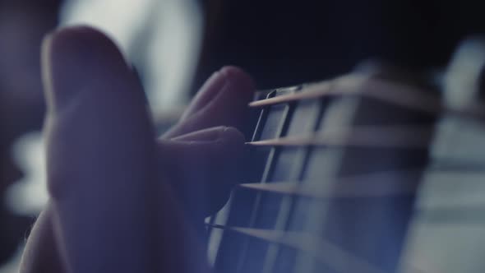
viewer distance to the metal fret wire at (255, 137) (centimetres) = 17.7
